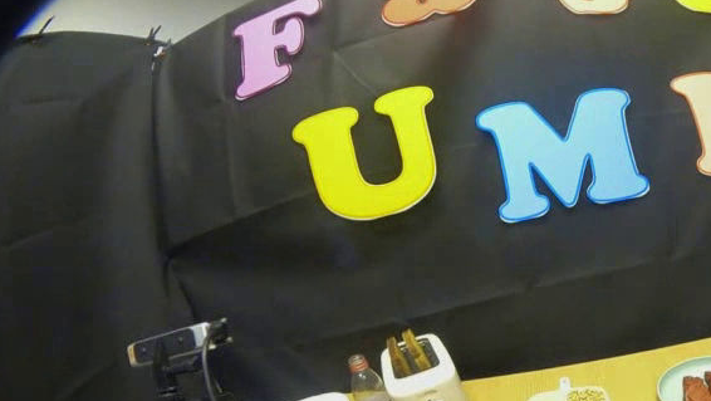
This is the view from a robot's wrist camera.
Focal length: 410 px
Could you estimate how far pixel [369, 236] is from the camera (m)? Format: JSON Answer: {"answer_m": 0.905}
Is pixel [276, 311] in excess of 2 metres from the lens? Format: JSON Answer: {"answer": false}
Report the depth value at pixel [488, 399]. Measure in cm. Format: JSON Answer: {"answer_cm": 66.7}
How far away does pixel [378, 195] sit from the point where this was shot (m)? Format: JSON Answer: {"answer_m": 0.891}
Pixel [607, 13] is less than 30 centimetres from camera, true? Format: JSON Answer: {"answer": false}
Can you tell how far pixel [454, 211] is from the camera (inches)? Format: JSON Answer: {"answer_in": 33.7}
